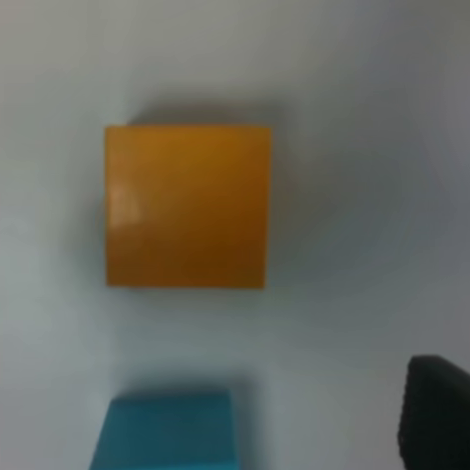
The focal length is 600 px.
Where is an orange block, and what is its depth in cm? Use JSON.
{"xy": [188, 187], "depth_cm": 15.7}
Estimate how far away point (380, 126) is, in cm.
19.2
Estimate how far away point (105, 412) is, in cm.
20.9
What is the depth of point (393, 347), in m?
0.202
